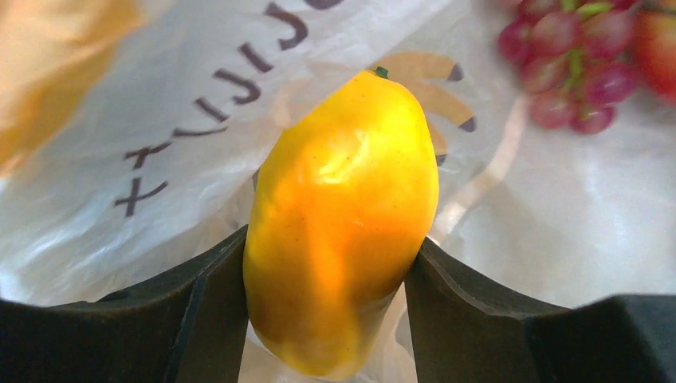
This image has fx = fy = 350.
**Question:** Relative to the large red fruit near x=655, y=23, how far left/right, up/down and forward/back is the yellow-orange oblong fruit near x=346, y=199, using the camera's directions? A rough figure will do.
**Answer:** Left by 13 cm; down by 7 cm; back by 4 cm

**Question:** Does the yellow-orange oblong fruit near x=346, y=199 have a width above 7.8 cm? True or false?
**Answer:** False

